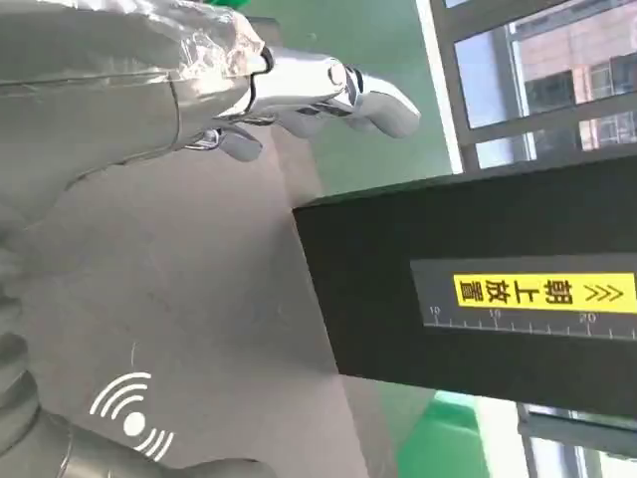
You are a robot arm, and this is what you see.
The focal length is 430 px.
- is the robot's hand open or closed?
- looks open
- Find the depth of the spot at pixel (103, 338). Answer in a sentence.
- The camera sees the spot at pixel (103, 338) at a depth of 8.0 inches.
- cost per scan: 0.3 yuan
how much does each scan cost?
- each scan costs 0.3 yuan.
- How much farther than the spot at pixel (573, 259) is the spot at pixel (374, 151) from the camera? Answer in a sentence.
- The spot at pixel (374, 151) sits deeper in the scene than the spot at pixel (573, 259), by 9.5 inches.
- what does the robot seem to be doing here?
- reaching over a grey surface
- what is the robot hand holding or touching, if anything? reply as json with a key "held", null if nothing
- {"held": null}
